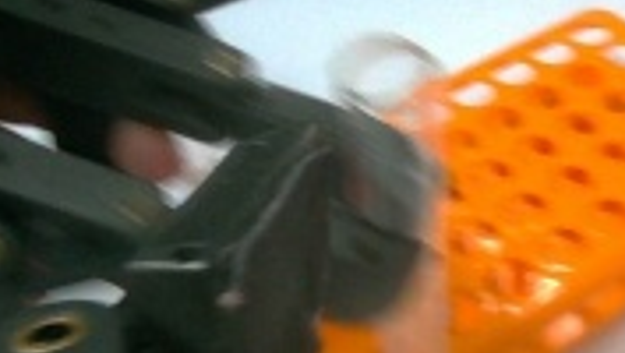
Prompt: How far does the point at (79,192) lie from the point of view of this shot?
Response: ~132 millimetres

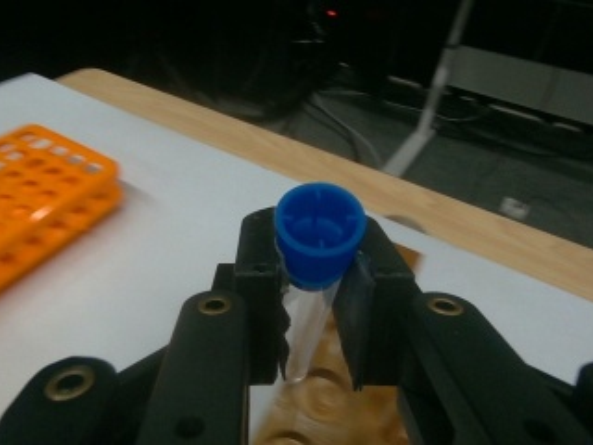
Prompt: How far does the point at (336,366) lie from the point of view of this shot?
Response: ~255 millimetres

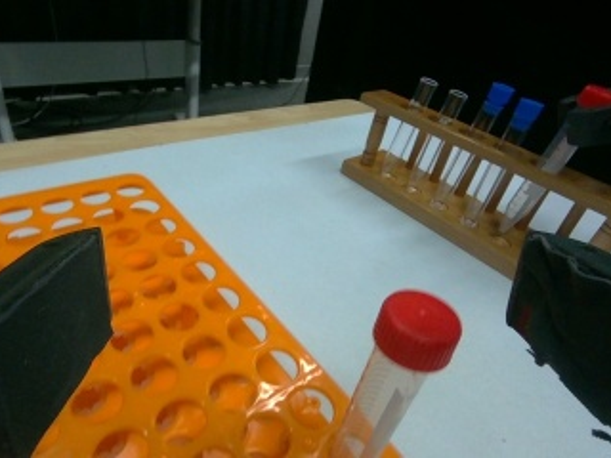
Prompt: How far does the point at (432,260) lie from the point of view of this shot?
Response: ~344 millimetres

